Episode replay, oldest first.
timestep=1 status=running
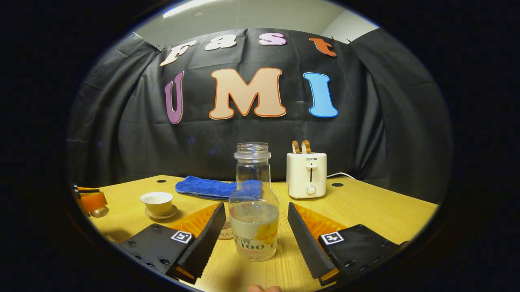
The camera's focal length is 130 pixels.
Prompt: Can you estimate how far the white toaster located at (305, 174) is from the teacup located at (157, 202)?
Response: 429 mm

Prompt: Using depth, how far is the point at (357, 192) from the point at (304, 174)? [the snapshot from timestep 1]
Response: Close to 251 mm.

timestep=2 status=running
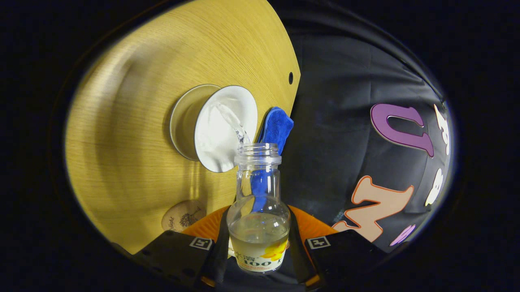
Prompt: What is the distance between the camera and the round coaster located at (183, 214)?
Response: Maybe 155 mm.

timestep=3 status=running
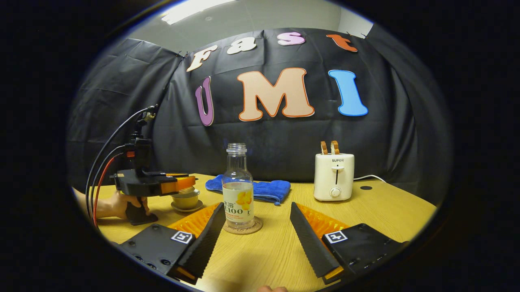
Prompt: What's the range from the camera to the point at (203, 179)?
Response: That's 674 mm.

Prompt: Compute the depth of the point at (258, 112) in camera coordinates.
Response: Somewhere near 619 mm.

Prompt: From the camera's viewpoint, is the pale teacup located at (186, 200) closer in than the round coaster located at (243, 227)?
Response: No

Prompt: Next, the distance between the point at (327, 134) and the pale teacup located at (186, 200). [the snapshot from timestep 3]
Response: They're about 605 mm apart.

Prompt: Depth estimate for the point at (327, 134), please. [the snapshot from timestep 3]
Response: Around 530 mm.

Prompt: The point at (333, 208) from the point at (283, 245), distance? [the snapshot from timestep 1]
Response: Best guess: 201 mm.

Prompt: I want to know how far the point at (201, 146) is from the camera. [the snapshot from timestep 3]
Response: Depth: 745 mm.

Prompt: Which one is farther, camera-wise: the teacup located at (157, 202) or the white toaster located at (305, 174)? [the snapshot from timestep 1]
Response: The white toaster lies farther out.

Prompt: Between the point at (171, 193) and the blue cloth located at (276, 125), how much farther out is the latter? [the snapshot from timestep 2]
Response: The blue cloth located at (276, 125) is 193 mm farther back.

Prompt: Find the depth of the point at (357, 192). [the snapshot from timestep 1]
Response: About 368 mm from the camera.

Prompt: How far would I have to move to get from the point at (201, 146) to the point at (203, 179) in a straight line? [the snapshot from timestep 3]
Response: Straight line: 230 mm.

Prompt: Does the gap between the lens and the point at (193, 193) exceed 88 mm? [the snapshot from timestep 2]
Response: Yes

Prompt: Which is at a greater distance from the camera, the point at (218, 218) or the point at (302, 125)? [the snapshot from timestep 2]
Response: The point at (302, 125) is further away.

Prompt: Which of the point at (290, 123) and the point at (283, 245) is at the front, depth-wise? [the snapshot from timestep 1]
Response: Closer: the point at (283, 245)

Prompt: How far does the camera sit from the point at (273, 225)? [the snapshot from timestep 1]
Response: That's 125 mm.

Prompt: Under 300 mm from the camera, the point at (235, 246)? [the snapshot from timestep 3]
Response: Yes

